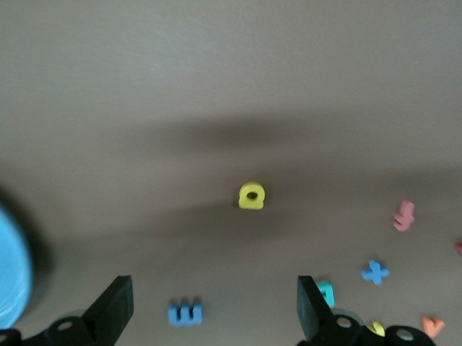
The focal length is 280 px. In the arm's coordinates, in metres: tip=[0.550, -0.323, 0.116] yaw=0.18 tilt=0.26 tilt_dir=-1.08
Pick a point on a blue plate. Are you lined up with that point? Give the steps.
Blue plate: pixel (16, 279)
Where the gripper would land: (212, 198)
Offset right in the image: about -0.192 m
Offset up in the image: about -0.067 m
Image right, in the arm's axes = (cos(yaw), sin(yaw)) = (cos(0.18), sin(0.18)) = (0.984, 0.179)
Image up, in the arm's axes = (-sin(yaw), cos(yaw)) = (-0.179, 0.984)
Move = offset right * image right + offset up * image up = -0.192 * (0.984, 0.179) + (-0.067) * (-0.179, 0.984) = (-0.177, -0.100) m
Target = tip + move = (0.550, -0.323) + (-0.177, -0.100) = (0.373, -0.423) m
Length of the move = sqrt((-0.177)^2 + (-0.100)^2) = 0.203 m
Lined up (within 0.02 m)? 0.203 >= 0.02, so no
